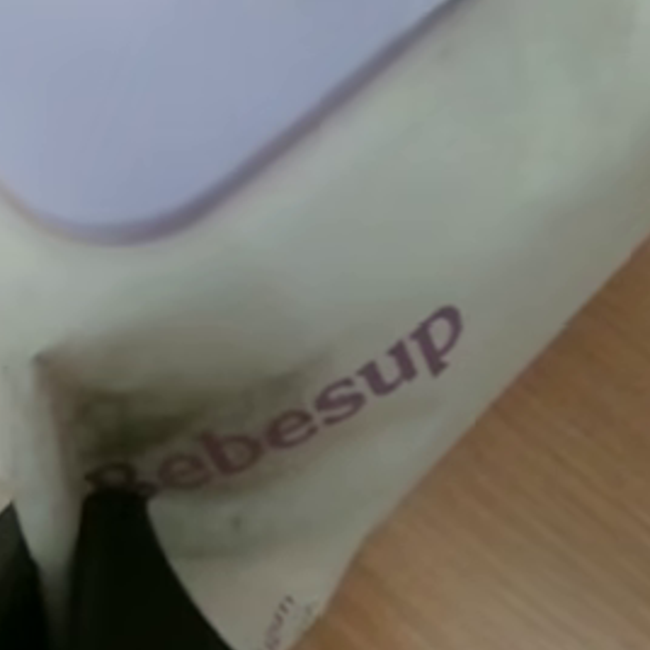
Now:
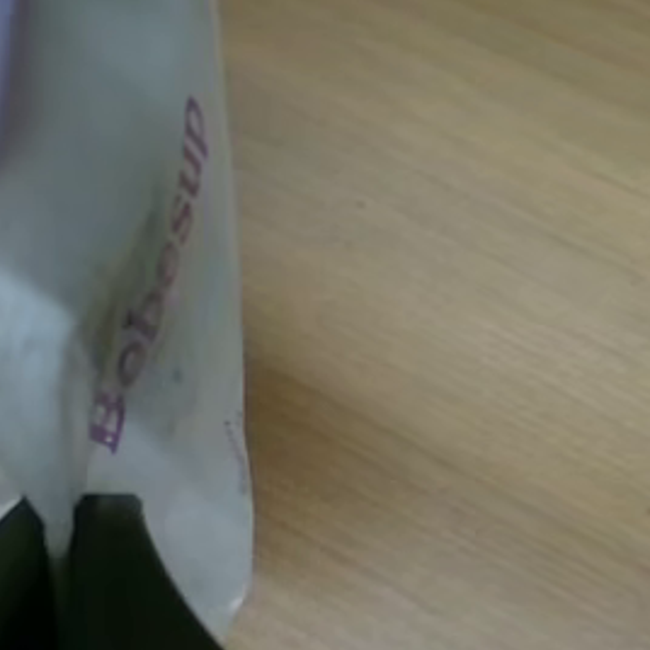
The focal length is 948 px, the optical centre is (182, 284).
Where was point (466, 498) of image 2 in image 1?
out of view
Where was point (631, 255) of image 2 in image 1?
out of view
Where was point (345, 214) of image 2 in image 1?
out of view
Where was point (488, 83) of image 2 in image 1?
out of view
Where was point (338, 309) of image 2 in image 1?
out of view
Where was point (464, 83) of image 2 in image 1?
out of view
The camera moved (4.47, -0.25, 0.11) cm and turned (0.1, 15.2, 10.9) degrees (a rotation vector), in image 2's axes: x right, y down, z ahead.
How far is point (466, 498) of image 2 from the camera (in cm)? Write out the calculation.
In image 1: out of view, so can't triangulate
Depth by eye ≈ 17.5 cm
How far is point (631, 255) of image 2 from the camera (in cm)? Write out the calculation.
In image 1: out of view, so can't triangulate
Depth by eye ≈ 19.5 cm
